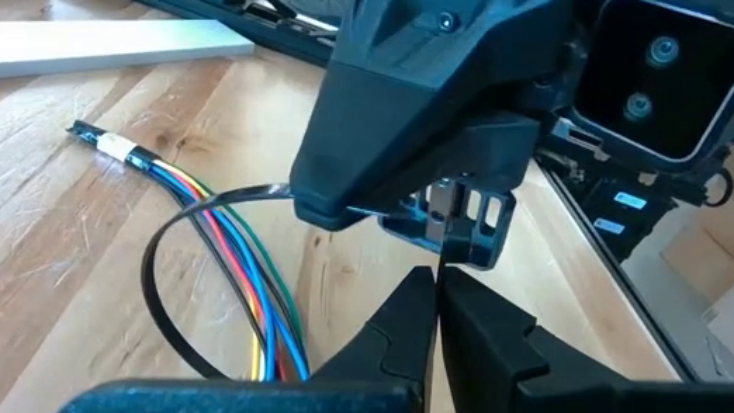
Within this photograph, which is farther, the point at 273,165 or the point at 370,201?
the point at 273,165

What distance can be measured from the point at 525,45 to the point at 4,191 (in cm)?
21.7

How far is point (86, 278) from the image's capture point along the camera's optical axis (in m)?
0.18

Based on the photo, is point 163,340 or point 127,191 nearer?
point 163,340

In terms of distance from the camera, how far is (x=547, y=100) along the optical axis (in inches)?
5.32

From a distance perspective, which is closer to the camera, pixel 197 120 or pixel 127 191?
pixel 127 191

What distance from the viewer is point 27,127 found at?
0.24 meters

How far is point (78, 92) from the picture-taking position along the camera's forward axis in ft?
0.93

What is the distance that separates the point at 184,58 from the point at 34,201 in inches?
8.10

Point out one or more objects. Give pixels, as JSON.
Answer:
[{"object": "cables", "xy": [241, 283]}]

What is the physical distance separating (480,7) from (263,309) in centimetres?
14.6

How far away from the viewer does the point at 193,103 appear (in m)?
0.33

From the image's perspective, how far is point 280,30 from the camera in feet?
1.50

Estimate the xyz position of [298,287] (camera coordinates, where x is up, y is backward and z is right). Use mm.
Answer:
(-38, -217, -32)

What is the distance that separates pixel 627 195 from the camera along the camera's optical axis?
0.56 meters

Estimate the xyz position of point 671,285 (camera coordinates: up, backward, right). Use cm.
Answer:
(-47.1, -258.2, 180.1)

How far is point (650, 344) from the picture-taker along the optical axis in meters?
0.28

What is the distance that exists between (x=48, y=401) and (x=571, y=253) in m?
0.33
